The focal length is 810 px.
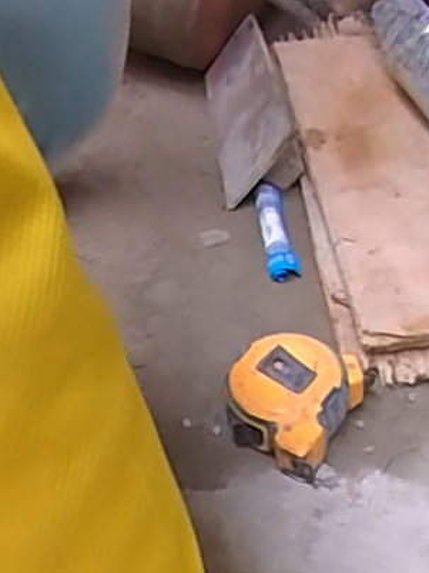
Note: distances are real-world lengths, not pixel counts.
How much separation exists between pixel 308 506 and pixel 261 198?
27.6cm

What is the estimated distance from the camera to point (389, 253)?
57.5 cm

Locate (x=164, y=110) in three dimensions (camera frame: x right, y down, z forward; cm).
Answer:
(-4.5, -16.2, 76.9)

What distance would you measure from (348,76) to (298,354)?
326mm

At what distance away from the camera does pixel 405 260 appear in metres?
0.571

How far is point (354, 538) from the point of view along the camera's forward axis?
0.453 metres

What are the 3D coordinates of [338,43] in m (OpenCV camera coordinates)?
(0.118, -0.227, 0.769)

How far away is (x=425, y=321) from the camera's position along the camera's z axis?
519 millimetres

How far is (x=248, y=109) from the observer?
2.276 ft

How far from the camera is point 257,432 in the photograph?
490 mm

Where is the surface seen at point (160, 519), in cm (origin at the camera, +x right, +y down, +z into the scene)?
(-1.2, 5.4, 18.5)

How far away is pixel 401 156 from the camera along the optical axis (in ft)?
2.120

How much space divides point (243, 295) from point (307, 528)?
7.81 inches

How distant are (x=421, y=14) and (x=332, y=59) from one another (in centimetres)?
10.5

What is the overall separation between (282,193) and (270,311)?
0.422ft

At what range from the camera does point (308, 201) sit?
64.5cm

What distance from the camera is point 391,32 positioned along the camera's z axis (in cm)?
68.8

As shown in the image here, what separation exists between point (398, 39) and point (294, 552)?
428 millimetres
